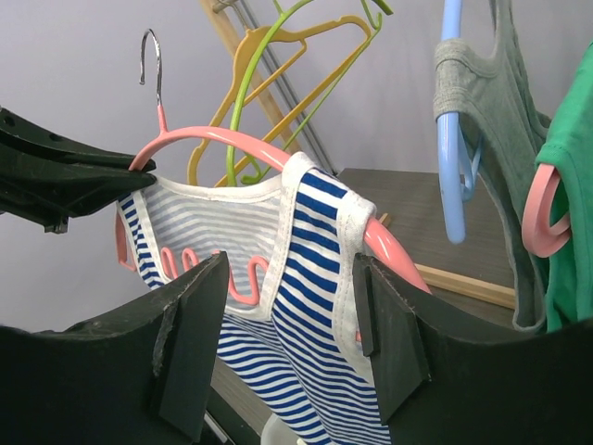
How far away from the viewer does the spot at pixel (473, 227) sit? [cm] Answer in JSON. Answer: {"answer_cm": 72.8}
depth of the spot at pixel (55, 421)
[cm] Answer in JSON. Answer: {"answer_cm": 5.0}
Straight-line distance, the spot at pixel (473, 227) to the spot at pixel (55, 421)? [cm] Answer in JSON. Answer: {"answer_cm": 78.1}
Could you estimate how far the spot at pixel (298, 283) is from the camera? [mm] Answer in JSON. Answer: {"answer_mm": 192}
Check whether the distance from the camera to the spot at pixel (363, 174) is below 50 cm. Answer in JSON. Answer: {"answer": false}
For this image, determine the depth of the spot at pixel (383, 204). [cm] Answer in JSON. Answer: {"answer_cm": 91.8}
